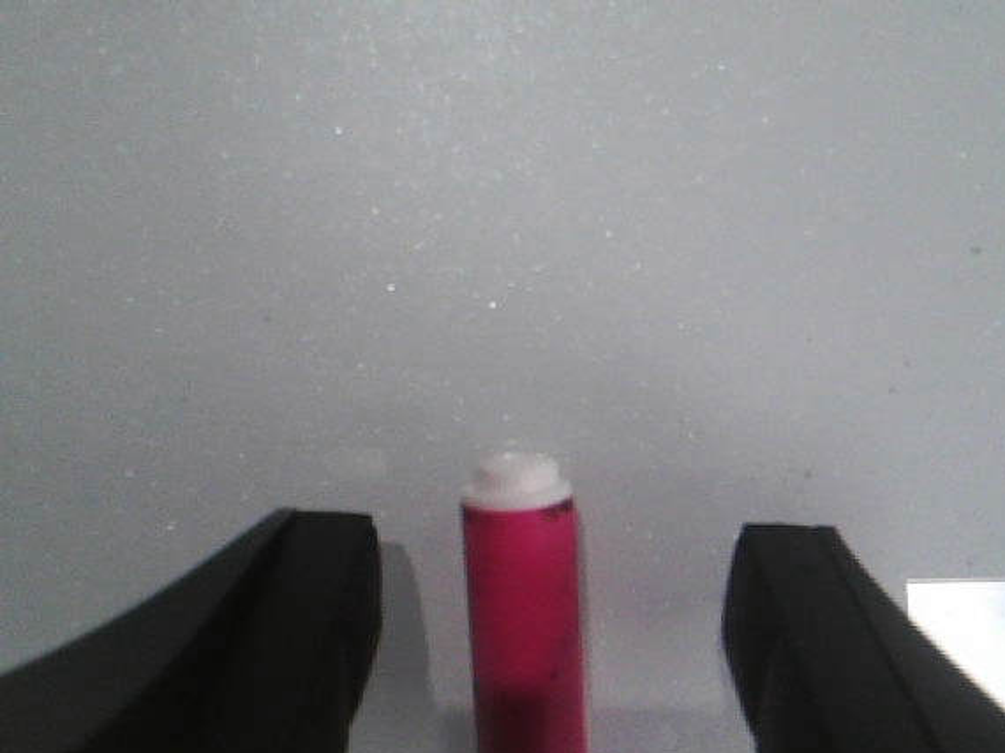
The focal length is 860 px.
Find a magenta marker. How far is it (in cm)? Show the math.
Position in the image: (519, 512)
Endpoints: (473, 653), (582, 647)
Size in pixels = √((582 - 473)² + (653 - 647)²) = 109 px
Actual size ≈ 1.5 cm
Distance from the camera = focal length × actual size / size in pixels = 860 × 1.5 / 109 = 11.8 cm
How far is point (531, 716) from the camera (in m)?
0.12
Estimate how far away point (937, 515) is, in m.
0.13
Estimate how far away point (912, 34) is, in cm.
12.3
